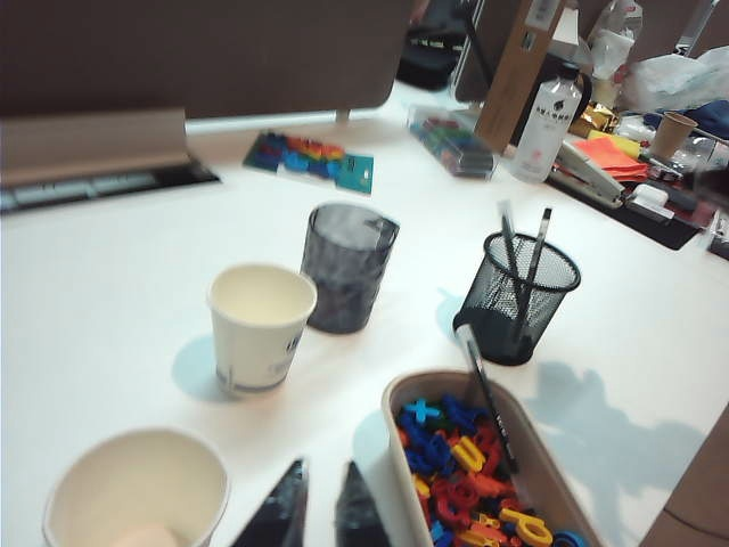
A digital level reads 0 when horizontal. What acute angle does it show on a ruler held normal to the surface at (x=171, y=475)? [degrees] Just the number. 6
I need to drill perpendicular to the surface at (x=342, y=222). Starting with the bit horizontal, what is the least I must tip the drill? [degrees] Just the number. 4
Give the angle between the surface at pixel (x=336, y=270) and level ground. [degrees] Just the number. 88
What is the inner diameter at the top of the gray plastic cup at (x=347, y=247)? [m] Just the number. 0.074
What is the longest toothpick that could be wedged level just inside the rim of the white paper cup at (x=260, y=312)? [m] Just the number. 0.066
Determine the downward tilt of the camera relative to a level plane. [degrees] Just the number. 35
